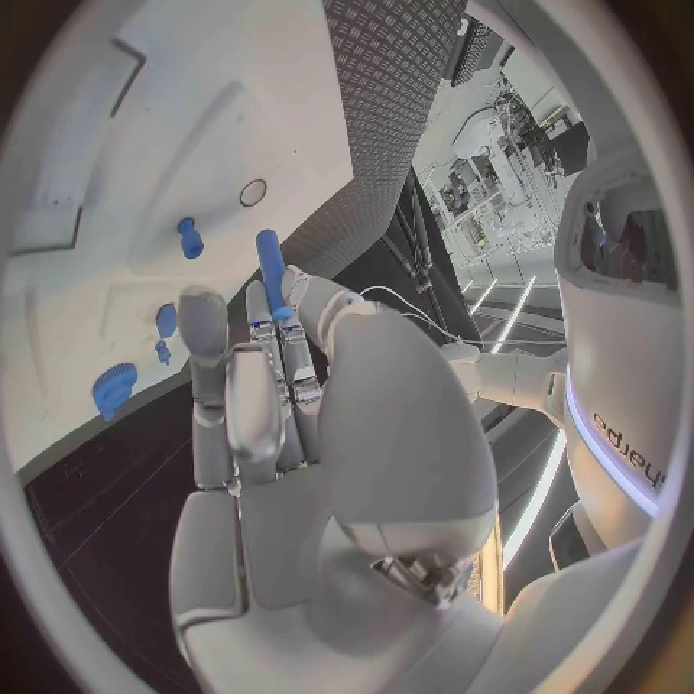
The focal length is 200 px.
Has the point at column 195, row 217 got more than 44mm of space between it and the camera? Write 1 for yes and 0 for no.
1

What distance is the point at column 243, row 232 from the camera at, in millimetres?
147mm

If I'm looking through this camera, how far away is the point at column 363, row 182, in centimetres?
22.0cm

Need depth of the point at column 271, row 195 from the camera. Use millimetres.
134mm

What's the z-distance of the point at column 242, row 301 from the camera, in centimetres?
28.2cm

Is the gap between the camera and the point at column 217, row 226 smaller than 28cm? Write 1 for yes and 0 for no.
1

